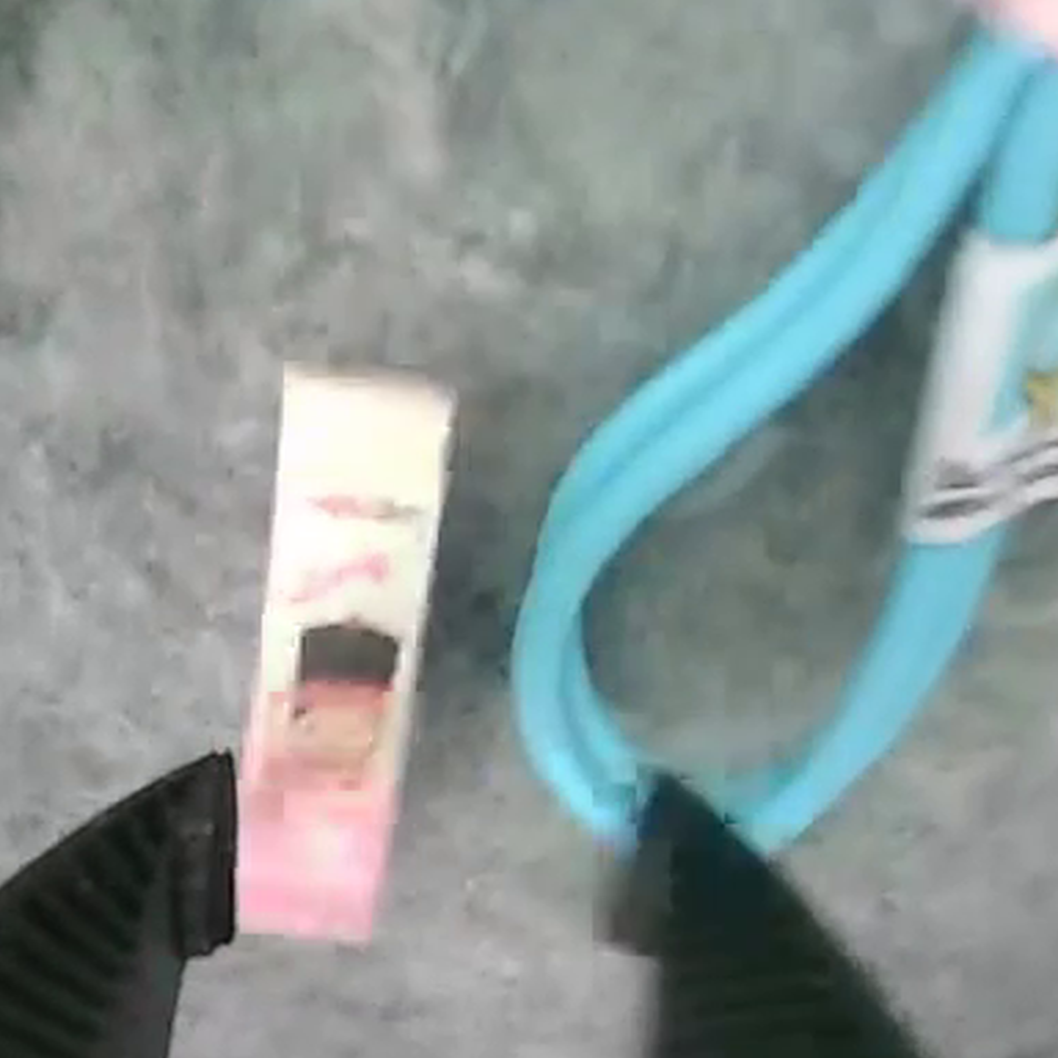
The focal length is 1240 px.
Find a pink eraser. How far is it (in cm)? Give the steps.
Location: (362, 439)
Endpoints: (259, 646), (418, 665)
Size in pixels = √((418 - 259)² + (665 - 646)²) = 160 px
True size ≈ 1.5 cm
Depth = focal length · true size / size in pixels = 1240 · 1.5 / 160 = 11.6 cm
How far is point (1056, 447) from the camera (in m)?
0.132
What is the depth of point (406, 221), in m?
0.126
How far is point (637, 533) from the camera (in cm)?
14.1
